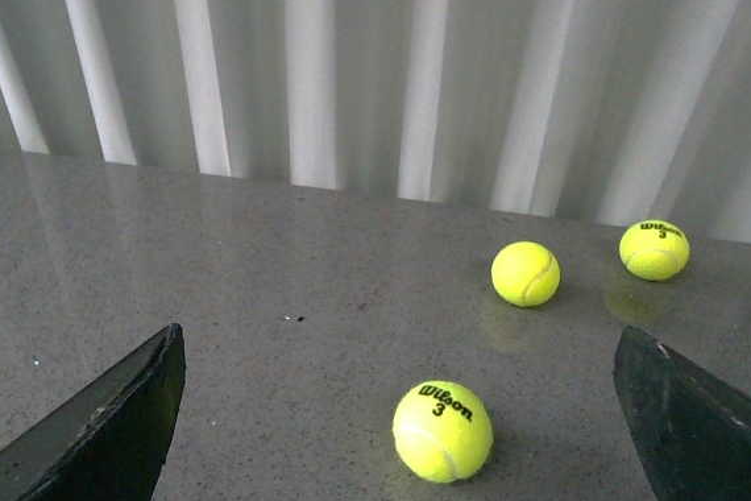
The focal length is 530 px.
Determine the physical width of the yellow tennis ball at pixel (443, 430). Give it in centimetres. -> 6.7
